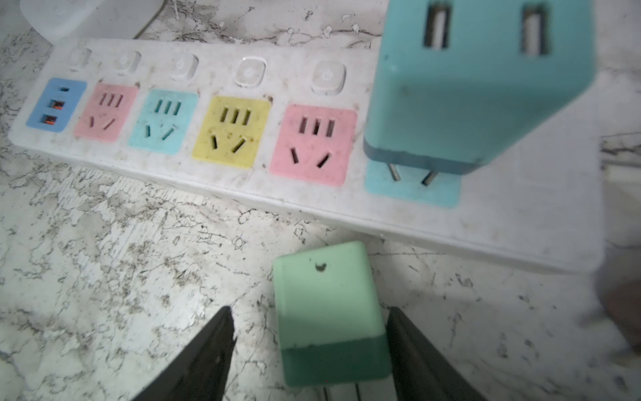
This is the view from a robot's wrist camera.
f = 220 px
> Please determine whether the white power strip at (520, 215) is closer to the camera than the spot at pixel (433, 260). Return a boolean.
True
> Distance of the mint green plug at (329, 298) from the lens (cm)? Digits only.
8.5
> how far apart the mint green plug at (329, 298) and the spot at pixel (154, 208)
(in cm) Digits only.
12.9
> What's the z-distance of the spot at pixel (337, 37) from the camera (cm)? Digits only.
15.6
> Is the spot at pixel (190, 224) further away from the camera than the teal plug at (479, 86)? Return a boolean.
True
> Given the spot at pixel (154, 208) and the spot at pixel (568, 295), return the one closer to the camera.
spot at pixel (568, 295)
